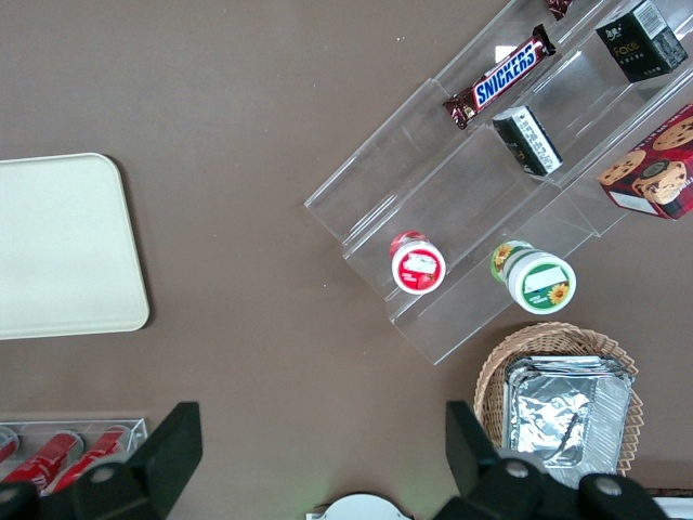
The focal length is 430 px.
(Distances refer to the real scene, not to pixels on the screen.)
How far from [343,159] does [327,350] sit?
0.276m

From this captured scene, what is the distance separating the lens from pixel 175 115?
1.819 feet

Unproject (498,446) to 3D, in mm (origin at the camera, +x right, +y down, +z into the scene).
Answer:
(221, 288, 655)

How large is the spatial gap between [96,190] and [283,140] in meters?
0.261

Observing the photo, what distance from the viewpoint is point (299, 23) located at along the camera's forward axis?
52.2 centimetres

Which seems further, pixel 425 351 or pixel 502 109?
pixel 425 351

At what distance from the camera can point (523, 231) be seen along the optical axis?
1.849ft

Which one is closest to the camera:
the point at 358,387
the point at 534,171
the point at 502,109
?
the point at 534,171

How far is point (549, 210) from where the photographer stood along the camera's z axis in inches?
21.87

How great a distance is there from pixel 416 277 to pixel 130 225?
1.368 ft

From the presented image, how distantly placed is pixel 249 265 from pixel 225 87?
0.235 metres

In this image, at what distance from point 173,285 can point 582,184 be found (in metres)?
0.566

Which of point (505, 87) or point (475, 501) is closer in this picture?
point (475, 501)

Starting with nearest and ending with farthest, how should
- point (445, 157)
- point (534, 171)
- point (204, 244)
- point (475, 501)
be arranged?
point (475, 501) → point (534, 171) → point (445, 157) → point (204, 244)

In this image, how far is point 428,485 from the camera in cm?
69.6

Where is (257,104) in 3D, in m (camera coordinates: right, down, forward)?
(-0.122, -0.194, 0.547)

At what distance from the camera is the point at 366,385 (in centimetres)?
64.7

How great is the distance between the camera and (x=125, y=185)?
1.899 feet

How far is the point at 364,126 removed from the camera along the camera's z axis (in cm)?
55.1

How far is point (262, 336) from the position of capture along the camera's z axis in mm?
632

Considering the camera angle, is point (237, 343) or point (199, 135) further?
point (237, 343)

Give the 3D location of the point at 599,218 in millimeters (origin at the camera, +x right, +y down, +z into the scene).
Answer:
(314, -49, 551)

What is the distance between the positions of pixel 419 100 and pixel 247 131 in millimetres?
223
